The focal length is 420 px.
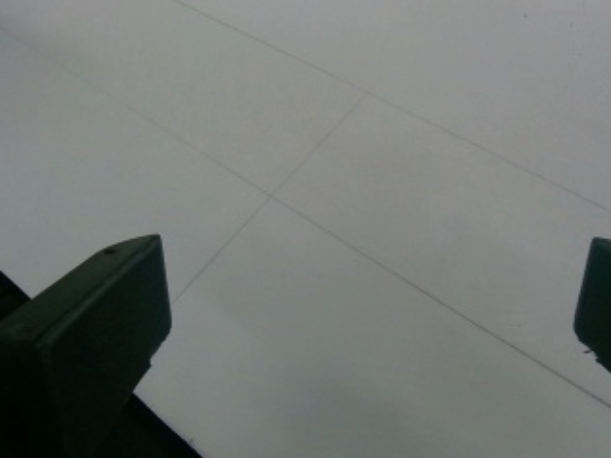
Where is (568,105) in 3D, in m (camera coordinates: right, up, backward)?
(0.158, 0.074, -0.238)

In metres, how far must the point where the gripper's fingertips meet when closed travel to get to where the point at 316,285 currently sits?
0.088

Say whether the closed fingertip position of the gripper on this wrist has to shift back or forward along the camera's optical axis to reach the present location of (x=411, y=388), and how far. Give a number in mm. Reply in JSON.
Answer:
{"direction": "forward", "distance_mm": 60}

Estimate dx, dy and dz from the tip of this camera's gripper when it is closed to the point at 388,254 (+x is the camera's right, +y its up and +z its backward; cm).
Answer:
(2.5, -0.6, -9.0)

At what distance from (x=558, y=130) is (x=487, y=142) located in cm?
4.3

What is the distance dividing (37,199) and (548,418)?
27.0cm

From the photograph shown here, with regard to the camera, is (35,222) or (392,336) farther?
(35,222)

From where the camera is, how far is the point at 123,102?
0.864 feet

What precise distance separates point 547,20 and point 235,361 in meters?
0.298

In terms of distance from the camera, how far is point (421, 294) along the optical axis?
19.0 cm

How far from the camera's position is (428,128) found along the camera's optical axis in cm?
23.6

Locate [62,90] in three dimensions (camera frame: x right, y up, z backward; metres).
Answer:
(-0.154, 0.088, -0.271)

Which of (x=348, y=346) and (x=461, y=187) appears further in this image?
(x=461, y=187)

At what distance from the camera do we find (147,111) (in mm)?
258

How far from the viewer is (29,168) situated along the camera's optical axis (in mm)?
243

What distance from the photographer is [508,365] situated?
0.172 m

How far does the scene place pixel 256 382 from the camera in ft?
0.586

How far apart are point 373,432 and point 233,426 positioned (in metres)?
0.057

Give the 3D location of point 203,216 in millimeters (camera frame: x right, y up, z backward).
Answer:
(-53, 6, -220)

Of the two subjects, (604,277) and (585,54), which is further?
(585,54)

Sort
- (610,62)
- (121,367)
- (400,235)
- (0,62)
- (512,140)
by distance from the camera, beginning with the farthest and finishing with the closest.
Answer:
1. (0,62)
2. (610,62)
3. (512,140)
4. (400,235)
5. (121,367)

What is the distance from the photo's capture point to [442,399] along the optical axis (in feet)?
0.553

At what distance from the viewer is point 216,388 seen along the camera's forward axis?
0.179 metres

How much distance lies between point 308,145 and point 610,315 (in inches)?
7.08

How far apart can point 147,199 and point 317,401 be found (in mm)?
137

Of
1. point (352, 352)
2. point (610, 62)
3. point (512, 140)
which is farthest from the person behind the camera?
point (610, 62)

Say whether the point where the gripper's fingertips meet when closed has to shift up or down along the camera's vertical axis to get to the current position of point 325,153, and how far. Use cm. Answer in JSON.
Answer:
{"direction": "up", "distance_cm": 4.9}
